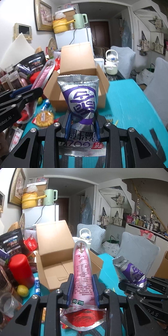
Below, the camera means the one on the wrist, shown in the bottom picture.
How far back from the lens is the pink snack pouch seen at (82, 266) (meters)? 0.127 meters
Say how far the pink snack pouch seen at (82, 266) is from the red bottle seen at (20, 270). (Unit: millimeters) 277 millimeters
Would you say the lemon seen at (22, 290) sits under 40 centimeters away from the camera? Yes
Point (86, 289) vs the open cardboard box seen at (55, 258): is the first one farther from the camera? No
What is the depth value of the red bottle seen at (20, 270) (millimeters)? 235 millimeters
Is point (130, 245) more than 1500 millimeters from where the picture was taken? No
